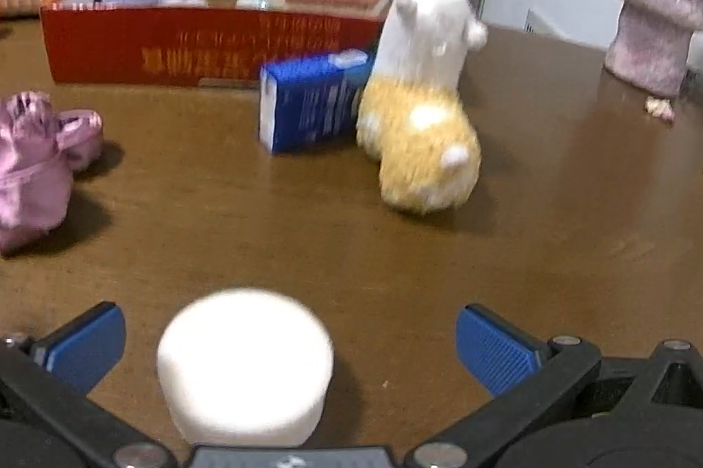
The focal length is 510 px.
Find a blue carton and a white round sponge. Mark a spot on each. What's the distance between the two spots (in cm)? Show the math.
Blue carton: pixel (308, 96), depth ≈ 30.5 cm
White round sponge: pixel (243, 359), depth ≈ 16.1 cm
Gap across the image ≈ 11.4 cm
Depth gap = 30.5 - 16.1 = 14.4 cm
Distance = √(gap across the image² + depth gap²) = √(11.4² + 14.4²) = 18.4 cm
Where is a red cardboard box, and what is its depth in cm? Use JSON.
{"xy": [221, 44], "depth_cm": 36.7}
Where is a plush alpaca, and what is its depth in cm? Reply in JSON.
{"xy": [415, 127], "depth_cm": 25.9}
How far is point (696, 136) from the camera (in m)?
0.413
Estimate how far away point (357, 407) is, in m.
0.183
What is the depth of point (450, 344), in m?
0.209
